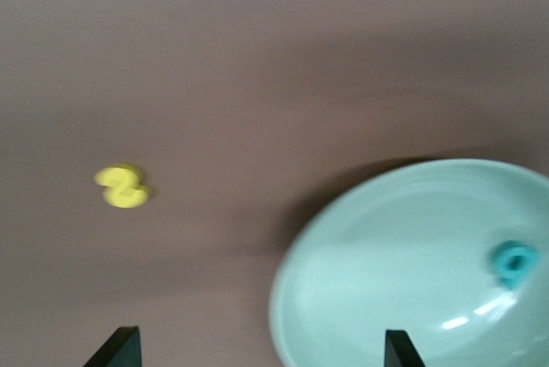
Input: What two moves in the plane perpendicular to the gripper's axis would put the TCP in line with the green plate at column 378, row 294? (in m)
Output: Right: 0.068 m, then down: 0.025 m
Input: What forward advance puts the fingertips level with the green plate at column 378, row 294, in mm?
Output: 110 mm
